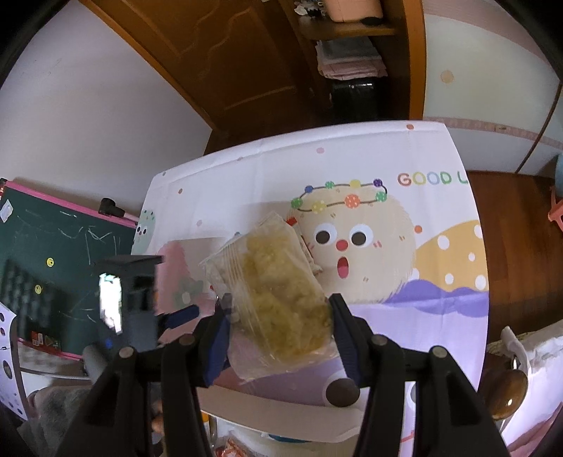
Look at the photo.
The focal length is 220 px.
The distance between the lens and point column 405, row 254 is 8.5 inches.
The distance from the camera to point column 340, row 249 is 9.7 inches.
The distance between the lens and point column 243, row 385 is 9.3 inches.
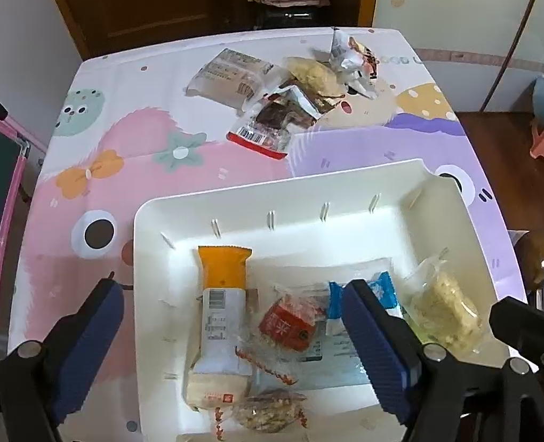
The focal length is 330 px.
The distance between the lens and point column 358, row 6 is 32.2 inches.
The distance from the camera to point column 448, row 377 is 2.6 inches.
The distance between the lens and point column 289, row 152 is 16.2 inches.
